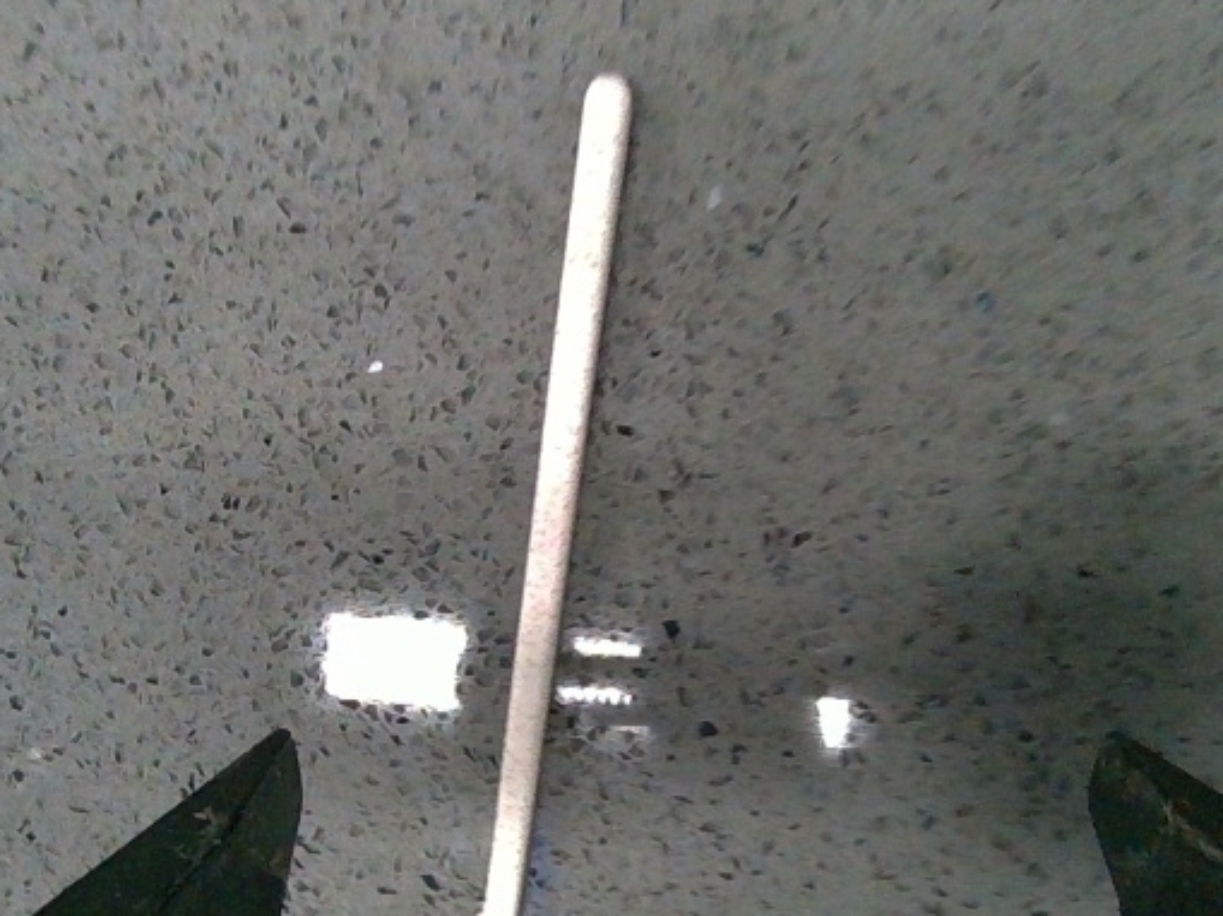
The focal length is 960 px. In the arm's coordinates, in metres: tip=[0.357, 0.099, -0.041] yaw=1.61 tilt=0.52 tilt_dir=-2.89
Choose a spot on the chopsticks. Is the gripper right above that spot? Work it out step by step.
Chopsticks: pixel (549, 532)
Going straight down, the gripper lands at: (687, 673)
Error right in the image ~ -0.023 m
Error up in the image ~ 0.024 m
Image right, in the arm's axes = (cos(yaw), sin(yaw)) = (cos(1.61), sin(1.61)) = (-0.039, 0.999)
Image up, in the arm's axes = (-sin(yaw), cos(yaw)) = (-0.999, -0.039)
Move = error right * image right + error up * image up = -0.023 * (-0.039, 0.999) + 0.024 * (-0.999, -0.039) = (-0.023, -0.024) m
New position = tip + move = (0.357, 0.099) + (-0.023, -0.024) = (0.334, 0.075) m
Distance to move = sqrt((-0.023)**2 + (-0.024)**2) = 0.033 m
Lined up (within 0.02 m)? 0.033 >= 0.02, so no
